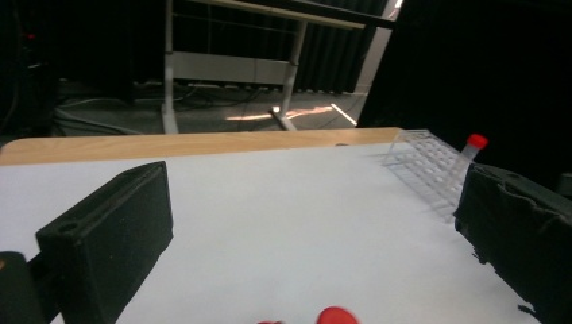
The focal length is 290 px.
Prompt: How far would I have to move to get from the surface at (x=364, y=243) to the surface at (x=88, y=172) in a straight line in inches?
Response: 14.1

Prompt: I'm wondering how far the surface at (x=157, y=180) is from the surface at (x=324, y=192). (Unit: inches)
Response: 14.6

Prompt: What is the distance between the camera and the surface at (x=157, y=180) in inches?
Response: 3.2

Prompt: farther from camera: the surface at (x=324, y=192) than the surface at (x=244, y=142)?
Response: no

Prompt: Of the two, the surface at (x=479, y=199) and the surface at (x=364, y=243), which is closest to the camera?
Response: surface at (x=479, y=199)

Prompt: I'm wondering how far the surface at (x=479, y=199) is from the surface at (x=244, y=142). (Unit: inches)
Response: 18.9

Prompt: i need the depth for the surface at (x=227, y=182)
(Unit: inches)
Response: 16.0

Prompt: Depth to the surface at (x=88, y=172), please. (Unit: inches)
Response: 14.3

